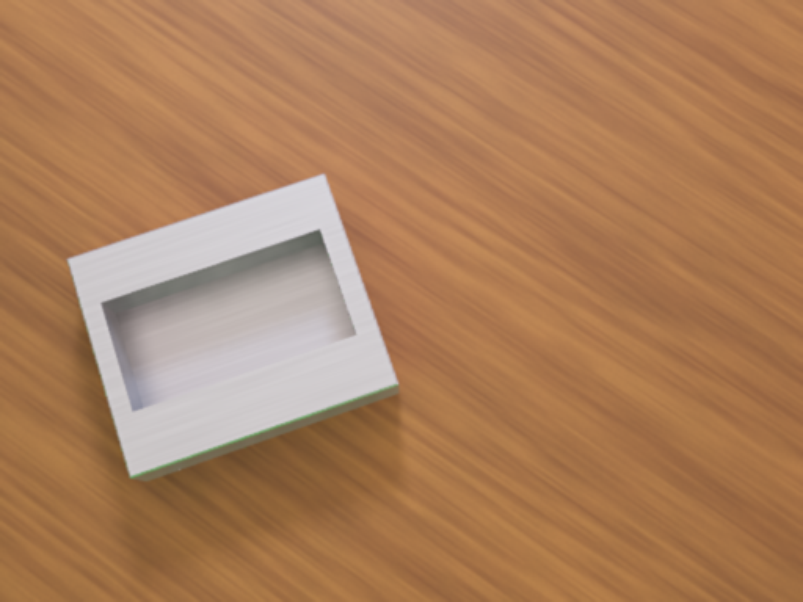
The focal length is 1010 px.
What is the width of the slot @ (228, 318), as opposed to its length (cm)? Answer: 3.0
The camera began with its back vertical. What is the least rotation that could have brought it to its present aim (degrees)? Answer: 78
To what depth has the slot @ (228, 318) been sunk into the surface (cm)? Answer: 1.4
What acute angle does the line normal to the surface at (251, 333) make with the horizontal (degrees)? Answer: 90
